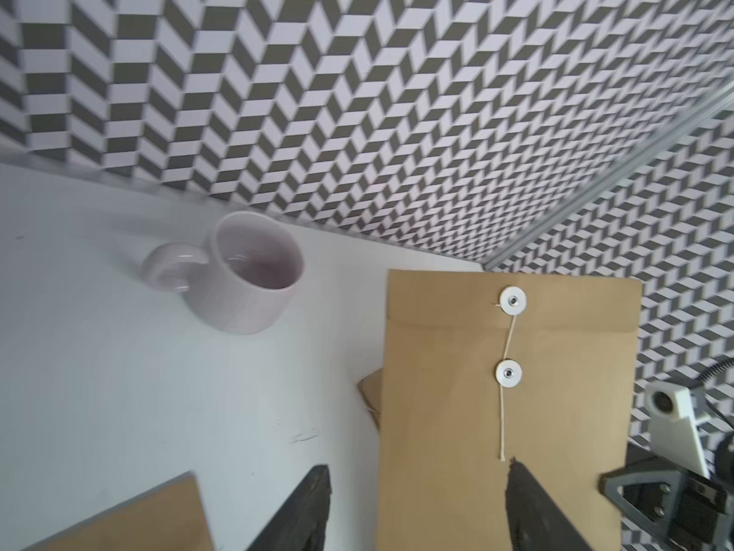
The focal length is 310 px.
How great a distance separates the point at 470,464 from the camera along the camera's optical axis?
24.5 centimetres

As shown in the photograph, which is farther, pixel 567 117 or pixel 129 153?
pixel 567 117

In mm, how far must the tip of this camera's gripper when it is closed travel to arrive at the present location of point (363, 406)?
348

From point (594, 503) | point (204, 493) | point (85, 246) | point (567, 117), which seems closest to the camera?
point (594, 503)

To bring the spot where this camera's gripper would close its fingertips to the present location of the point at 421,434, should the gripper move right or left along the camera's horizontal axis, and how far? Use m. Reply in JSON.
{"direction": "right", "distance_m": 0.036}

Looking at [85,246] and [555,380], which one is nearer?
[555,380]

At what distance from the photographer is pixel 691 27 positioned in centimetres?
39.9

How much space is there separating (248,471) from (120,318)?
184 mm

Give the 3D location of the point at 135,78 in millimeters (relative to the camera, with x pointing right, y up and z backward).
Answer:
(-209, 168, -323)

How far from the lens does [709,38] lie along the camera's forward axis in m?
0.419

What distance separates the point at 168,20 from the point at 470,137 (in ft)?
1.237

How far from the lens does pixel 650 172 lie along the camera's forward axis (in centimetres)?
60.0

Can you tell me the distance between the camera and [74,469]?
253 millimetres

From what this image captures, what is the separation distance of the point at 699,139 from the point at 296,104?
75.3 cm

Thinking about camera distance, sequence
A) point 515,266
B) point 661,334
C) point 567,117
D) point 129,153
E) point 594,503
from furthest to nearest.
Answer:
point 515,266 → point 661,334 → point 567,117 → point 129,153 → point 594,503

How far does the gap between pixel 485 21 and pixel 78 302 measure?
48.7 cm

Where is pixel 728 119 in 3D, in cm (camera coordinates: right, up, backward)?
(68.0, 28.0, -51.7)

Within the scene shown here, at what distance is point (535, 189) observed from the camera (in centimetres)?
63.5

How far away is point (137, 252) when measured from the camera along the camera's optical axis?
362mm

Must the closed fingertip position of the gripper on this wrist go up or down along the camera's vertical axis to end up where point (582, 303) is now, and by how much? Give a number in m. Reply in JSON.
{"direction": "up", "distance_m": 0.036}

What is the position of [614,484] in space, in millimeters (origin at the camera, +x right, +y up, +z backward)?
(218, -171, -234)

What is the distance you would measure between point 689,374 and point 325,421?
0.707 metres

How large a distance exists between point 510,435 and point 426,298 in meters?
0.130

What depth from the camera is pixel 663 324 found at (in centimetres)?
56.4

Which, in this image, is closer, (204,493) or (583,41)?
(204,493)

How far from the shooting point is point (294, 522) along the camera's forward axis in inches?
2.59

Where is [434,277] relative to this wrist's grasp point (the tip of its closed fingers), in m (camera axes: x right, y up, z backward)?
(0.048, 0.054, -0.164)
